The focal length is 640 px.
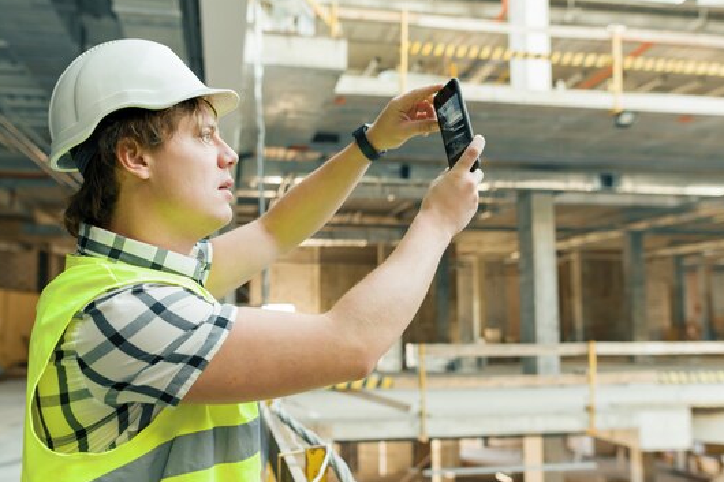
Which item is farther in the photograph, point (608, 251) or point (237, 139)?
point (608, 251)

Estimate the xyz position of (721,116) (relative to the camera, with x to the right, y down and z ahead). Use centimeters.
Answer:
(592, -204, 1055)

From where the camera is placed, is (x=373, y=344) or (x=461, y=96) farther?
(x=461, y=96)

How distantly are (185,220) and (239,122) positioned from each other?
690cm

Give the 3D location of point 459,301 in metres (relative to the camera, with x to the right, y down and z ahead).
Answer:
(3.84, 2.36, 24.97)

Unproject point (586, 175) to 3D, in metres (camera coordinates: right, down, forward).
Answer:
(4.76, -1.39, 13.54)

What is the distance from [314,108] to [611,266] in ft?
82.6

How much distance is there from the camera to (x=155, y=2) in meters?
5.20

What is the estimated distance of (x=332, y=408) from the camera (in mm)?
9233

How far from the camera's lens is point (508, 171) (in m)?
13.2

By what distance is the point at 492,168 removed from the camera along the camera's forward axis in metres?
13.3

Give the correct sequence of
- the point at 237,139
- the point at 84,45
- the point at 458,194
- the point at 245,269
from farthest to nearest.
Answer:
1. the point at 237,139
2. the point at 84,45
3. the point at 245,269
4. the point at 458,194

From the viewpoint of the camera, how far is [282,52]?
8081mm

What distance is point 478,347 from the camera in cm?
1021

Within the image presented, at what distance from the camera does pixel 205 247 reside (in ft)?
6.11

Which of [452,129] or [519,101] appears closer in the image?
[452,129]

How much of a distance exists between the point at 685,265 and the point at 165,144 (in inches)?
1382

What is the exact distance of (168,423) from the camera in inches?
48.8

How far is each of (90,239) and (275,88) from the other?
7822 millimetres

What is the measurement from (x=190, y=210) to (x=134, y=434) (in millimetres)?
466

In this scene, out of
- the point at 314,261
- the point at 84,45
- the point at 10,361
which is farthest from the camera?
the point at 314,261

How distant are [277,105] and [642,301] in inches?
640

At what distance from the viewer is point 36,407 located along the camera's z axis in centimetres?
121
